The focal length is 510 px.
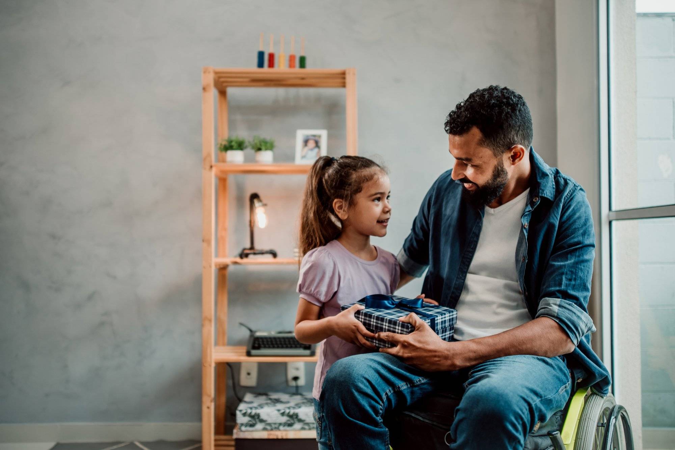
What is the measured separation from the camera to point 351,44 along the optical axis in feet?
8.08

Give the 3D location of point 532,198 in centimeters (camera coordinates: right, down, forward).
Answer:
(54, -7, 141)

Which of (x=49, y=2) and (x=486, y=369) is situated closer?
(x=486, y=369)

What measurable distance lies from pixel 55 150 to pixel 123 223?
19.4 inches

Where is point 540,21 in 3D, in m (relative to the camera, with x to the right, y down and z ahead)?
(0.98, -0.98, 2.45)

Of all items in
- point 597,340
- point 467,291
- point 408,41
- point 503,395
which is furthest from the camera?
point 408,41

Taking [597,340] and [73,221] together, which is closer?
[597,340]

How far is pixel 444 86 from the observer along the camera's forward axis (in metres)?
2.46

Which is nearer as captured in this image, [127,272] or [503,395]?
[503,395]

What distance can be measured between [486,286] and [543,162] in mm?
398

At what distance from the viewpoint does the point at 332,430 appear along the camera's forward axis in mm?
1187

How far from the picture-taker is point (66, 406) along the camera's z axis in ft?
8.11

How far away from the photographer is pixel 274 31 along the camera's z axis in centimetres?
246

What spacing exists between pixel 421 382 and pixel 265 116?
1.61 m

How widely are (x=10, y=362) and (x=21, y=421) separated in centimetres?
29

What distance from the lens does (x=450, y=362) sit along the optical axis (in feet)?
4.03

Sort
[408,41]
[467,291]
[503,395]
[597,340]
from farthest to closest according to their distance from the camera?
[408,41] > [597,340] > [467,291] > [503,395]

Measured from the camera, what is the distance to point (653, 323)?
5.88 feet

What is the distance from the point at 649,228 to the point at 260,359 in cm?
158

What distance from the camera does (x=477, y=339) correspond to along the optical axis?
1.26 meters

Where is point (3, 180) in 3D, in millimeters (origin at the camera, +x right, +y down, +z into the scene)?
(-1631, -217, 2471)

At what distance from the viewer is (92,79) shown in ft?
8.10

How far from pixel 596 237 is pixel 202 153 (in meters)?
1.80
